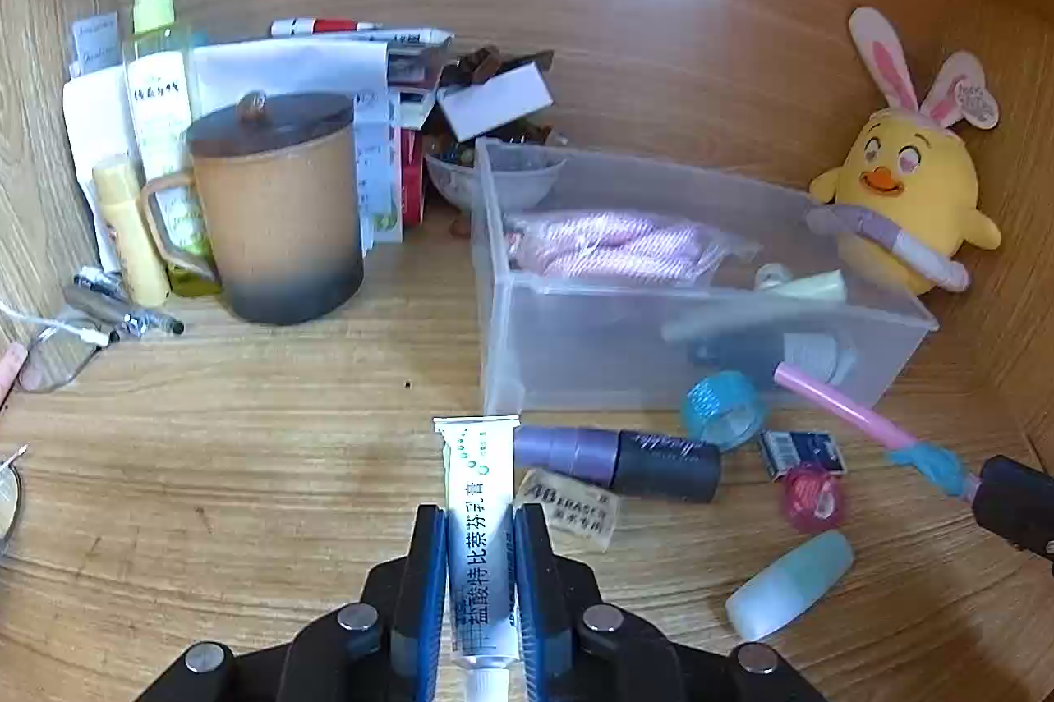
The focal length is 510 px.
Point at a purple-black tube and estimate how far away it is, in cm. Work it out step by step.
Location: (619, 460)
Edge pixels: (612, 492), (620, 430)
Span in pixels = √((620 - 612)² + (492 - 430)²) = 63 px
Actual span ≈ 2.5 cm
Depth = focal length · actual span / span in pixels = 510 · 2.5 / 63 = 20.2 cm
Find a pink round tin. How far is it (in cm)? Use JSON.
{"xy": [812, 497], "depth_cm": 19.2}
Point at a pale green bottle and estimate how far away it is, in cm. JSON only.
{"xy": [788, 587], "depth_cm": 15.8}
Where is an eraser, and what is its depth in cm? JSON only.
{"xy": [570, 509], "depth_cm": 18.6}
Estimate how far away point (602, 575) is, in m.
0.178
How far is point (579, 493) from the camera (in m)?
0.191
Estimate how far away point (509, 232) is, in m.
0.195
